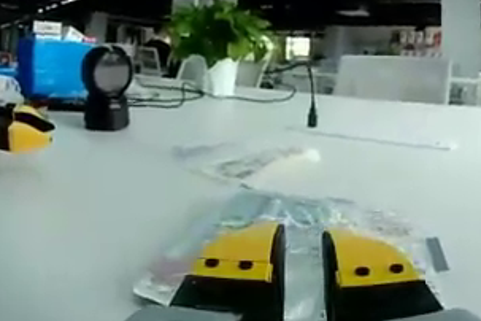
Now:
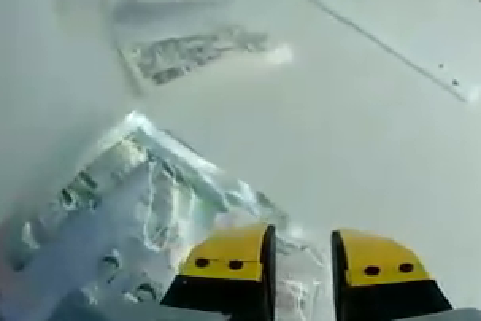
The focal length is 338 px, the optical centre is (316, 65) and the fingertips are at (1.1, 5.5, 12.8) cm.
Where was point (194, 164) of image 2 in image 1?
[311, 209]
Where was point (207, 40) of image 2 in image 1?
[256, 157]
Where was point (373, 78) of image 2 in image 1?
[380, 158]
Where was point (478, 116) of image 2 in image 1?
[465, 151]
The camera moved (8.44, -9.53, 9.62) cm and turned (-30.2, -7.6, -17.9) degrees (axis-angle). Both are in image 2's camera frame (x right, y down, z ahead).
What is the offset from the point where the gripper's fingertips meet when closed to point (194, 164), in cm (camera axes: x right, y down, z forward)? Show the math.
In image 1: (311, 209)
Lens distortion: large, but it mostly cancels out here
Without the rotation = (311, 209) rotated by (30.2, 7.6, 17.9) degrees = (341, 24)
Disparity in x = 341 − 194 = 147 px
Pixels from centre = 341 − 316 = 25 px
Depth = (focal length × move right − pixels from centre × move ahead) ÷ disparity = (338 × 8.44 − 25 × 9.62) ÷ 147 = (2852.72 − 240.5) ÷ 147 = 2612.22 ÷ 147 = 17.8 cm
Right of the camera ≈ -7.0 cm
Down from the camera ≈ 5.6 cm
Offset = (right, down, depth) − fingertips = (-7.0, 5.6, 17.8) − (1.1, 5.5, 12.8) = (-8.1, 0.1, 5.0) cm
Would the fingertips close on that exact spot? no
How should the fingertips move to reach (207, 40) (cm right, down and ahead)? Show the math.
In image 1: (256, 157)
Lens distortion: small
Without the rotation = (256, 157) rotated by (30.2, 7.6, 17.9) degrees = (304, -39)
Disparity in x = 304 − 207 = 97 px
Pixels from centre = 304 − 316 = -12 px
Depth = (focal length × move right − pixels from centre × move ahead) ÷ disparity = (338 × 8.44 − (-12) × 9.62) ÷ 97 = (2852.72 − (-115.44)) ÷ 97 = 2968.16 ÷ 97 = 30.6 cm
Right of the camera ≈ -10.3 cm
Down from the camera ≈ -2.4 cm
Offset = (right, down, depth) − fingertips = (-10.3, -2.4, 30.6) − (1.1, 5.5, 12.8) = (-11.4, -7.9, 17.8) cm
Would the fingertips close on that exact spot? no
